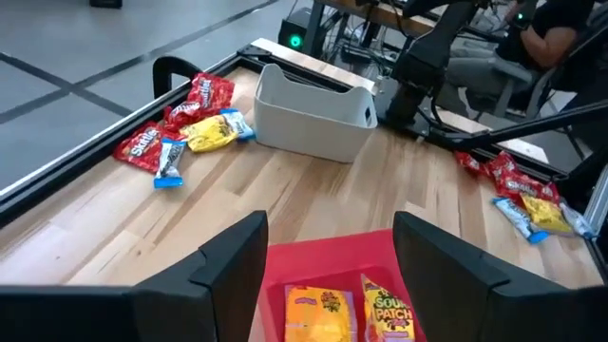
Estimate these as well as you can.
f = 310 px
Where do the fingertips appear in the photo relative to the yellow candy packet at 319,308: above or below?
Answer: Above.
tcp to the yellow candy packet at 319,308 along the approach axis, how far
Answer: 157 millimetres.
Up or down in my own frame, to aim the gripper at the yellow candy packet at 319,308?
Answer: Down.
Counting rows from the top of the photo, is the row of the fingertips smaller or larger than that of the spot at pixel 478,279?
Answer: Smaller.
